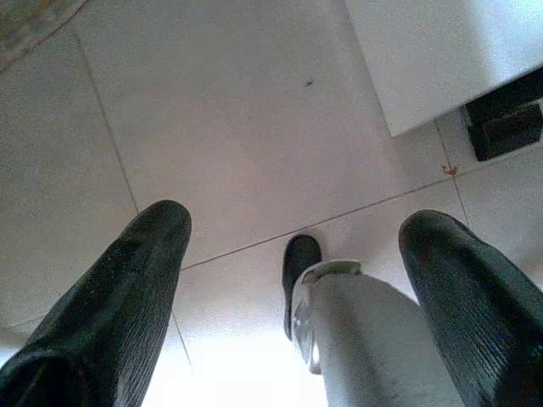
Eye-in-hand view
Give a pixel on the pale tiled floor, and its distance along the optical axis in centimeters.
(213, 127), 61.8 cm
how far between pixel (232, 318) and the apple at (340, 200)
I don't see an apple.
